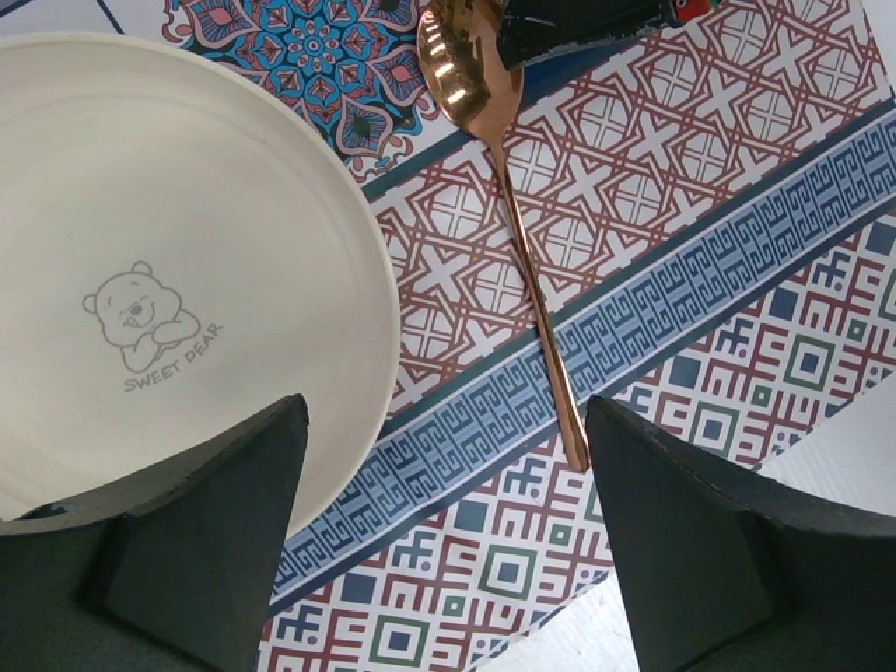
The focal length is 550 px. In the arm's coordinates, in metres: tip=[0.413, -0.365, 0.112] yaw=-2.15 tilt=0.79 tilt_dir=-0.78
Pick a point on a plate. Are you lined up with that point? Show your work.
Plate: at (168, 252)
Where the gripper would land if it went straight down: (406, 359)
Error right in the picture ~ -0.093 m
Error up in the picture ~ 0.045 m
Picture right, in the arm's axes = (cos(yaw), sin(yaw)) = (cos(-2.15), sin(-2.15)) = (-0.547, -0.837)
Picture up, in the arm's axes = (-sin(yaw), cos(yaw)) = (0.837, -0.547)
Move = error right * picture right + error up * picture up = -0.093 * (-0.547, -0.837) + 0.045 * (0.837, -0.547) = (0.089, 0.053) m
Target = tip + move = (0.413, -0.365) + (0.089, 0.053) = (0.502, -0.312) m
Length of the move = sqrt(0.089**2 + 0.053**2) = 0.104 m
Lined up (within 0.02 m)? 0.104 >= 0.02, so no
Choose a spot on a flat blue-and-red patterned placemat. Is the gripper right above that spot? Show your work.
Flat blue-and-red patterned placemat: at (700, 280)
Where the gripper would land if it went straight down: (406, 359)
Error right in the picture ~ 0.140 m
Error up in the picture ~ 0.034 m
Picture right, in the arm's axes = (cos(yaw), sin(yaw)) = (cos(-2.15), sin(-2.15)) = (-0.547, -0.837)
Picture up, in the arm's axes = (-sin(yaw), cos(yaw)) = (0.837, -0.547)
Move = error right * picture right + error up * picture up = 0.140 * (-0.547, -0.837) + 0.034 * (0.837, -0.547) = (-0.048, -0.136) m
Target = tip + move = (0.413, -0.365) + (-0.048, -0.136) = (0.365, -0.501) m
Length of the move = sqrt((-0.048)**2 + (-0.136)**2) = 0.144 m
Lined up (within 0.02 m)? 0.144 >= 0.02, so no
